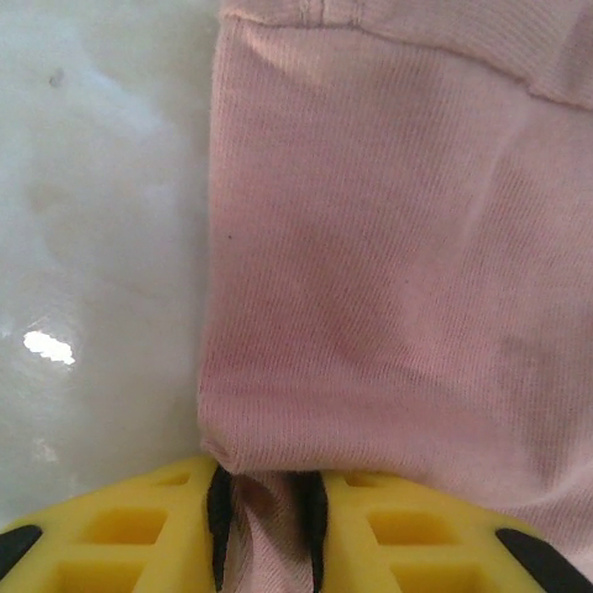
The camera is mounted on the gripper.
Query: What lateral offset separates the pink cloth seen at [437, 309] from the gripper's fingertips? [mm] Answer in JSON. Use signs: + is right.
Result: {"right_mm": 35}
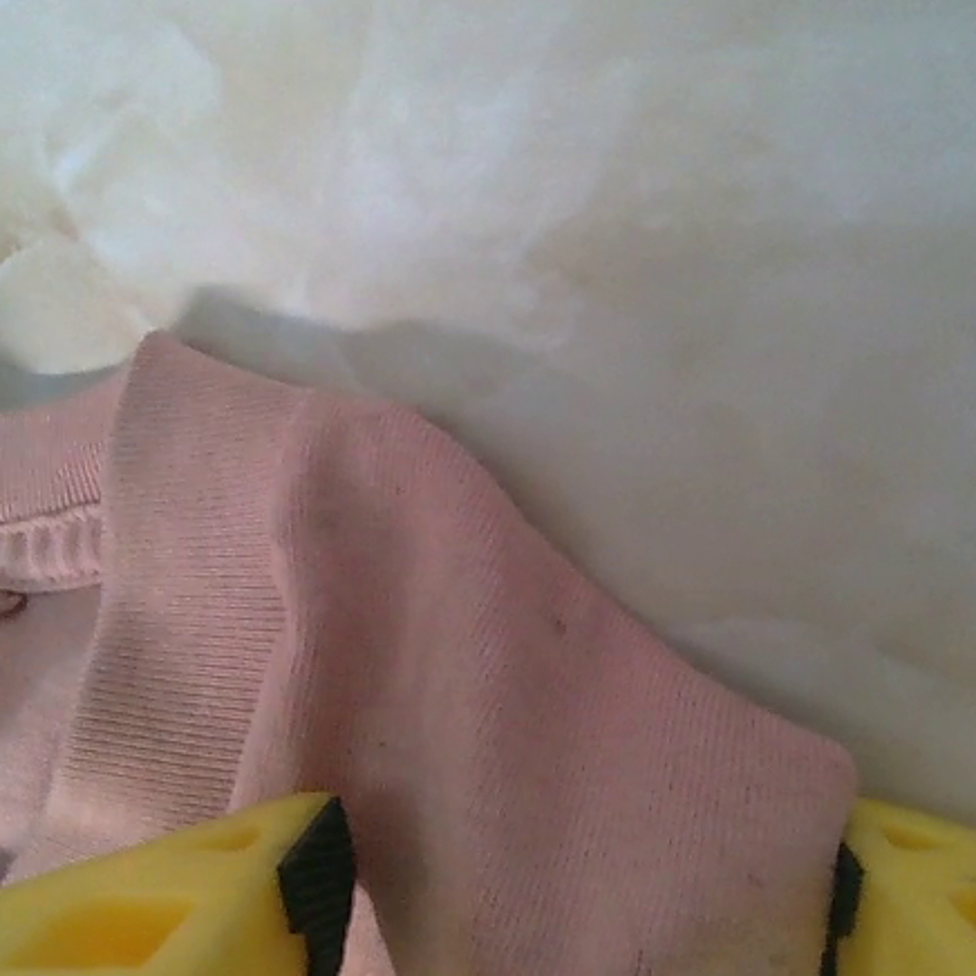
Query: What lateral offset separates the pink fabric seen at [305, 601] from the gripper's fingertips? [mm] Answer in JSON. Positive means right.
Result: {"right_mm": -27}
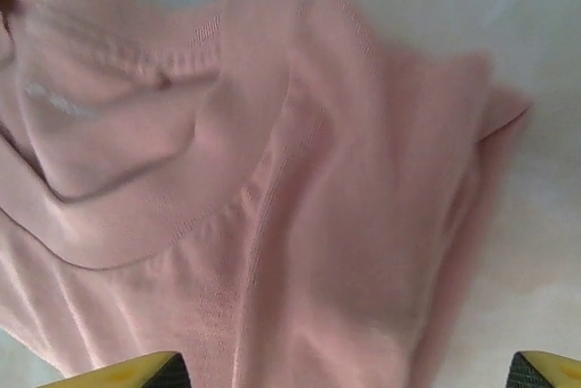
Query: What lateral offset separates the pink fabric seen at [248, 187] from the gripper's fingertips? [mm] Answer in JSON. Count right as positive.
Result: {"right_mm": -33}
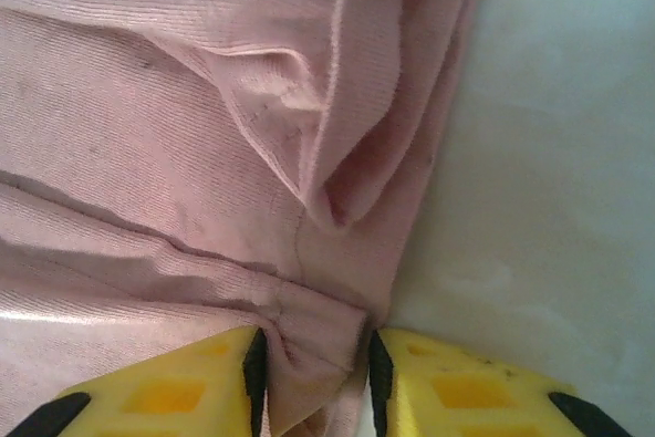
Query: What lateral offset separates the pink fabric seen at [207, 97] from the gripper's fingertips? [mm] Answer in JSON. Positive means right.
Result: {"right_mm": -23}
